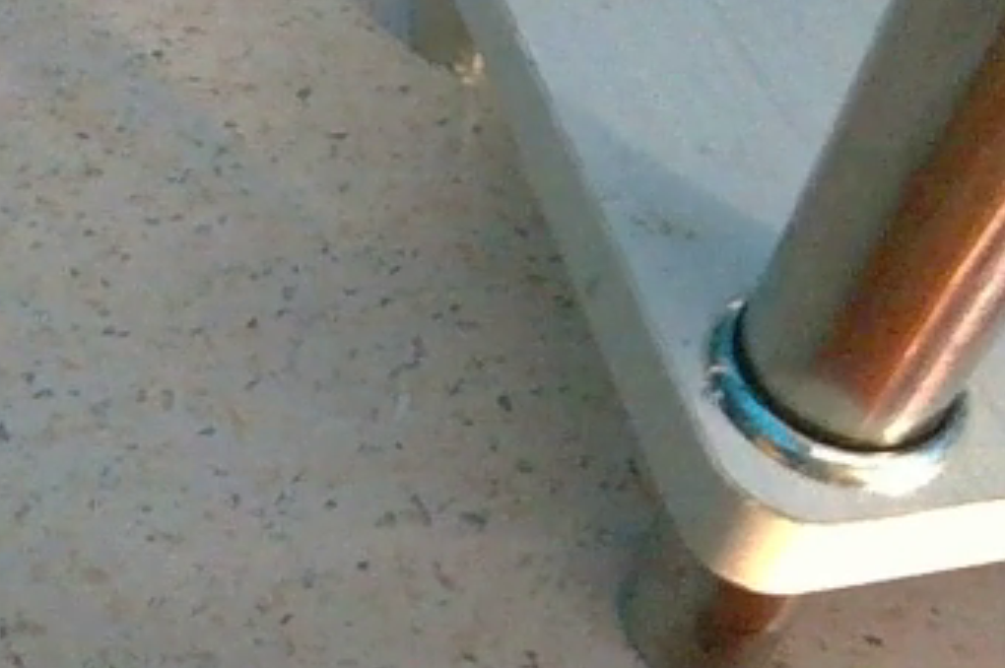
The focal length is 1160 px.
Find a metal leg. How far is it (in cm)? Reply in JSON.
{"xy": [704, 631], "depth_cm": 16.9}
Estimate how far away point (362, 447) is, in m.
0.205
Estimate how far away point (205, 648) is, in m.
0.178
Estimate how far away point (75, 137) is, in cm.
25.3
